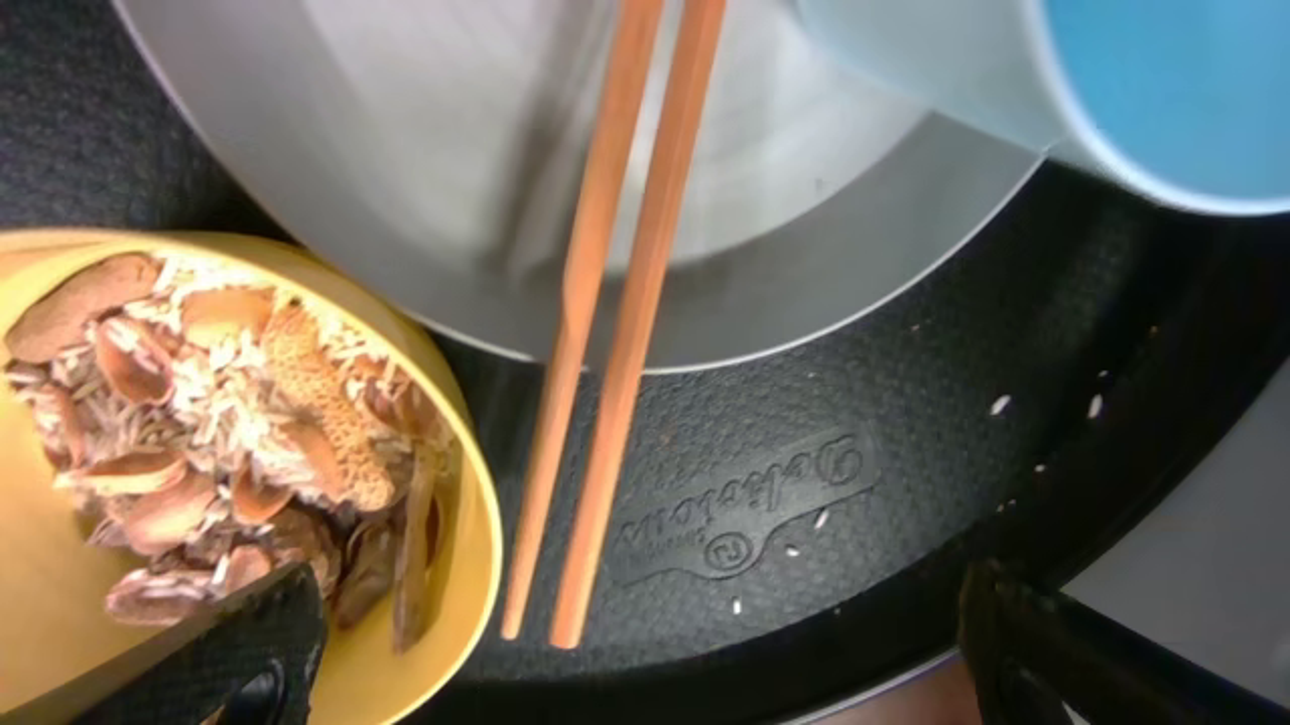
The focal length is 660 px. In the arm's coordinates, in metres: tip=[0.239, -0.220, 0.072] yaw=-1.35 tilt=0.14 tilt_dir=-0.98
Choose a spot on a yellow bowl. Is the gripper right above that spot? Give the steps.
Yellow bowl: at (61, 635)
Spot straight below the gripper: (612, 431)
Offset right in the picture ≈ -0.120 m
Offset up in the picture ≈ -0.043 m
Picture right, in the arm's axes = (cos(yaw), sin(yaw)) = (cos(-1.35), sin(-1.35)) = (0.219, -0.976)
Picture up, in the arm's axes = (-sin(yaw), cos(yaw)) = (0.976, 0.219)
Move = offset right × picture right + offset up × picture up = -0.120 × (0.219, -0.976) + (-0.043) × (0.976, 0.219) = (-0.068, 0.108) m
Target = tip + move = (0.239, -0.220) + (-0.068, 0.108) = (0.171, -0.112) m
Distance to move = √((-0.068)² + 0.108²) = 0.128 m
Lined up (within 0.02 m)? 0.128 ≥ 0.02, so no
